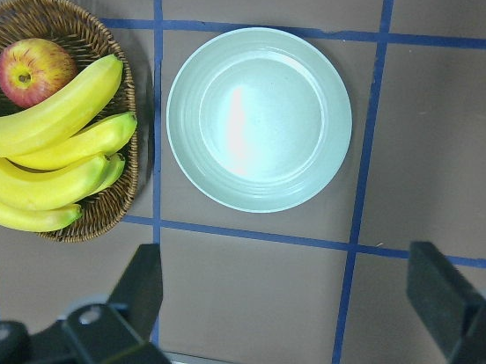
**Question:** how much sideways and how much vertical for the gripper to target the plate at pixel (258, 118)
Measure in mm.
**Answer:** The planar move that aligns the end effector with the plate at pixel (258, 118) is 14 millimeters to the left and 14 millimeters up.

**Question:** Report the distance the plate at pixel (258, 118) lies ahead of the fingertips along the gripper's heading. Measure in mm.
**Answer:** Only counting the approach direction, the plate at pixel (258, 118) is forward of the fingertip plane by 298 millimeters.

